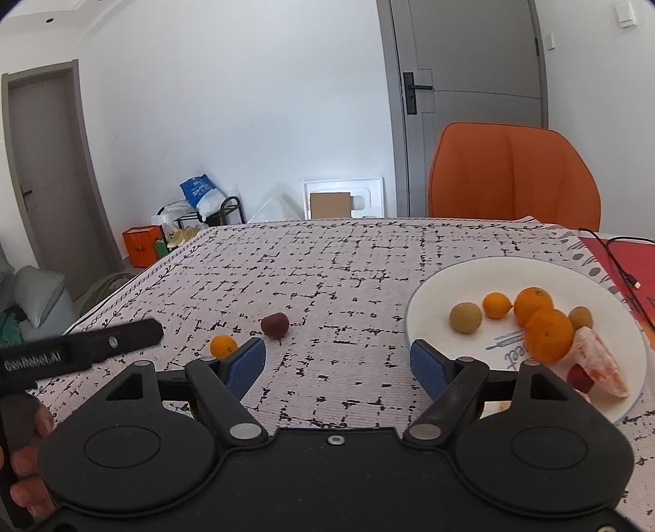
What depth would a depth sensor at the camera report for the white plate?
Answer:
It's roughly 268 millimeters from the lens.
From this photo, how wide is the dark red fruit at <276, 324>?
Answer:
Around 26 millimeters across.
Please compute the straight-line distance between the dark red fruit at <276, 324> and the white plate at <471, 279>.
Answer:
Approximately 184 millimeters.
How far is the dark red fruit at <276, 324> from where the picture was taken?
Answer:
Roughly 266 millimeters.
